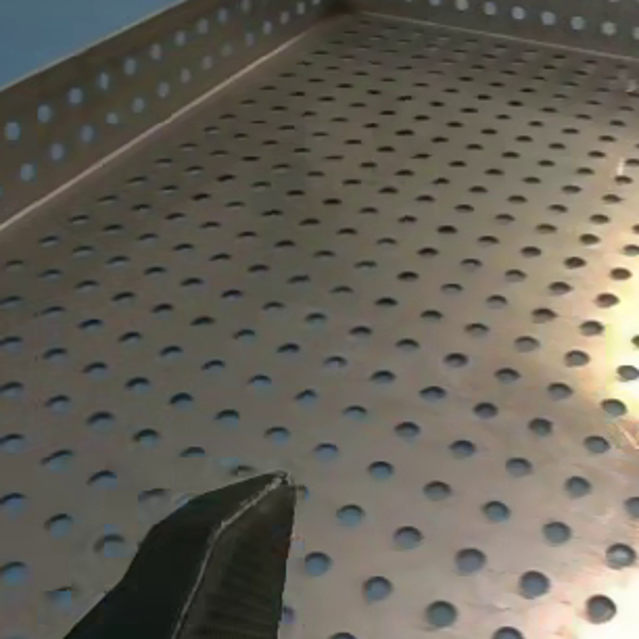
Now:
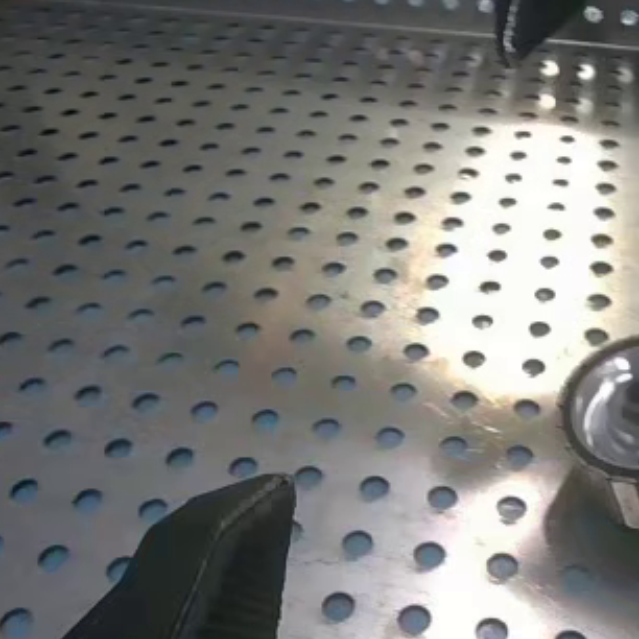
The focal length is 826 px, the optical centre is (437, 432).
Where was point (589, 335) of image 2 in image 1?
out of view
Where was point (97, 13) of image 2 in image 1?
[435, 34]
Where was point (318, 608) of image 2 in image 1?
out of view
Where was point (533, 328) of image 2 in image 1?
out of view
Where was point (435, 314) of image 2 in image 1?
out of view
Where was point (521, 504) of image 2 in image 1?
out of view
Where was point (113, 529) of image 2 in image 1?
[481, 478]
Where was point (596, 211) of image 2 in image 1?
out of view
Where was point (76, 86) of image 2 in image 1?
[421, 96]
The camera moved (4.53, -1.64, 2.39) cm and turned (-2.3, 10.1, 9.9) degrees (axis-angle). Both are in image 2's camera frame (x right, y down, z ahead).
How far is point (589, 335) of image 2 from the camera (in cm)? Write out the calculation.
Same point in image 1: out of view, so can't triangulate
Depth ~ 22.1 cm
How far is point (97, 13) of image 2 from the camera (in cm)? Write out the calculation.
Same point in image 1: (435, 34)
Lens distortion: too large to triangulate
Depth ~ 35.9 cm
